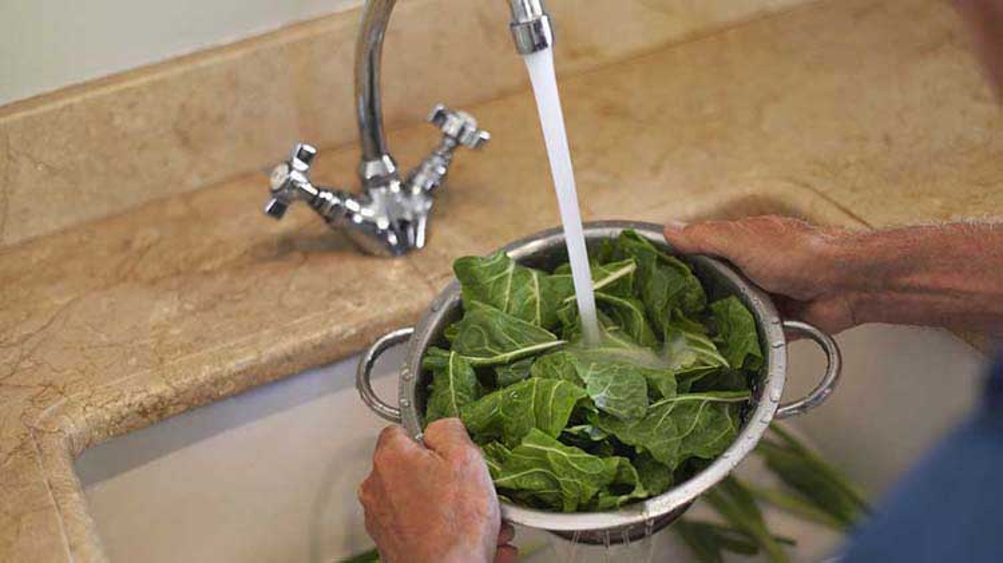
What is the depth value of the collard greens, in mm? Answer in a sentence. It's about 1072 millimetres away.
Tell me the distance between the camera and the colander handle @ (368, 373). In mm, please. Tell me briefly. Looks like 1138 millimetres.
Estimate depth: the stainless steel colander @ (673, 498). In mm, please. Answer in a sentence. I'd estimate 1017 millimetres.
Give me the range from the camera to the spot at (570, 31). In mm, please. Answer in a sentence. The depth is 1490 millimetres.
